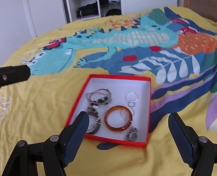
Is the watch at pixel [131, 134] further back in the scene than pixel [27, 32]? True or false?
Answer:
false
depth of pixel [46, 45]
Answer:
I'd say 34.0 inches.
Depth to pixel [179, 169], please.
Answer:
Close to 7.6 inches.
